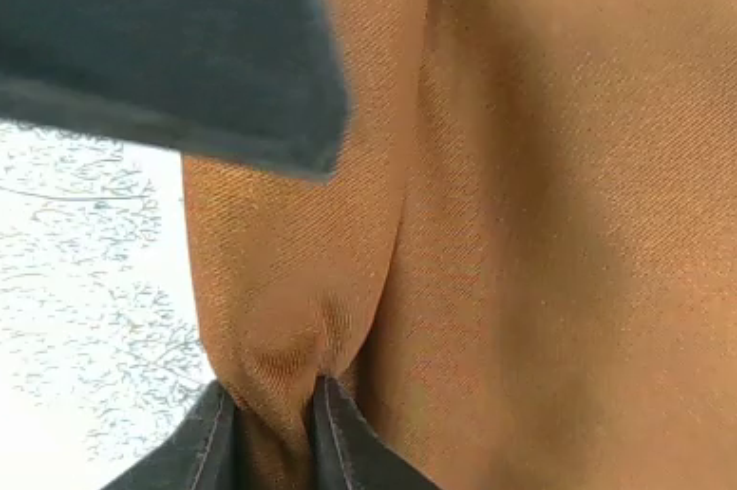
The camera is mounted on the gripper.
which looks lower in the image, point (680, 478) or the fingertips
Point (680, 478) is lower in the image.

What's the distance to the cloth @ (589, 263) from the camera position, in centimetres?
The cloth @ (589, 263) lies at roughly 13.3cm from the camera.

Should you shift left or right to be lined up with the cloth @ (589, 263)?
Aligning the TCP with the cloth @ (589, 263) requires a shift to the right.

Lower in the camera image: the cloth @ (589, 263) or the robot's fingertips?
The robot's fingertips are lower in the camera image.

